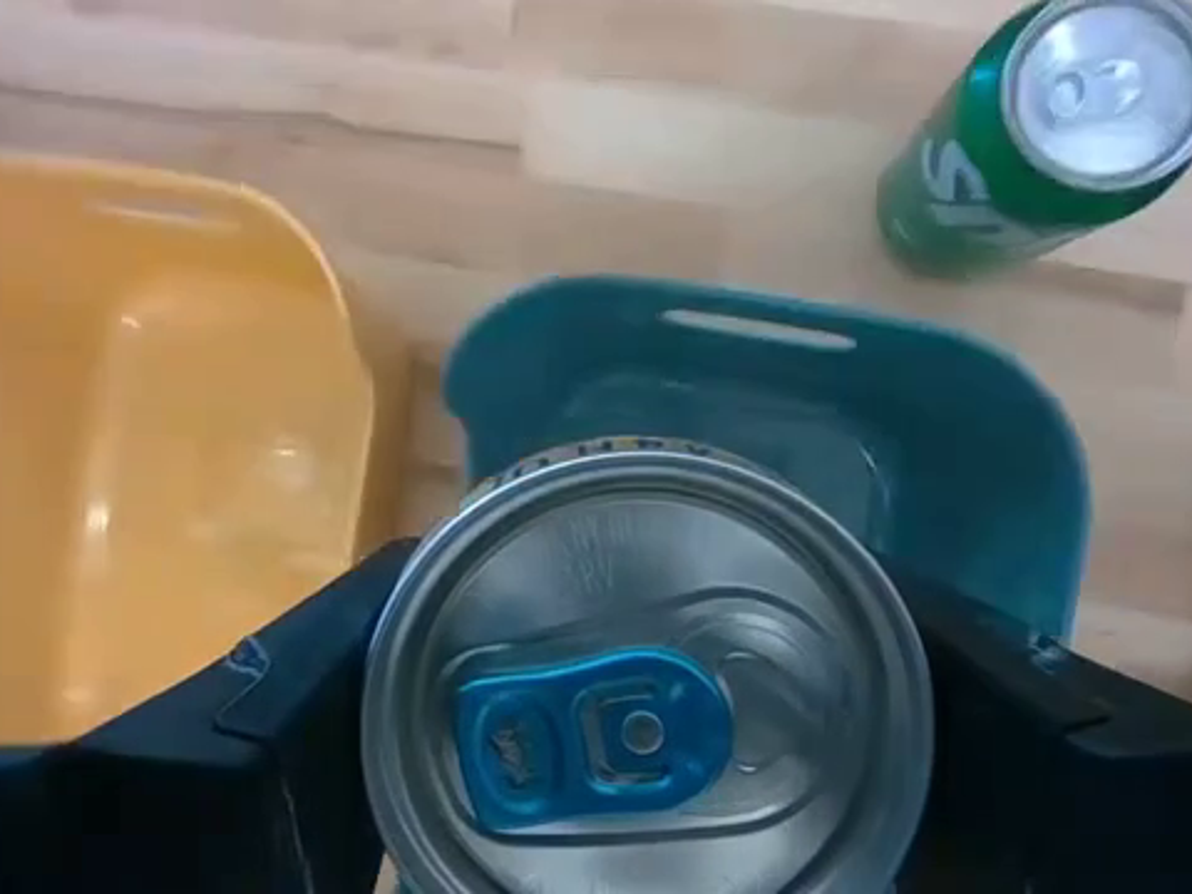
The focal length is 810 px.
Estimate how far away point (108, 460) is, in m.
0.381
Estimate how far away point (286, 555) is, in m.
0.370
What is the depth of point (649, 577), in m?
0.084
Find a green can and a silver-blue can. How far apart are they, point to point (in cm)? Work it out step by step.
Green can: at (1051, 130), depth ≈ 21.0 cm
Silver-blue can: at (649, 684), depth ≈ 7.9 cm
Gap in the image plane ≈ 16.1 cm
Depth gap = 21.0 - 7.9 = 13.1 cm
Straight-line distance = √(gap in the image plane² + depth gap²) = √(16.1² + 13.1²) = 20.8 cm
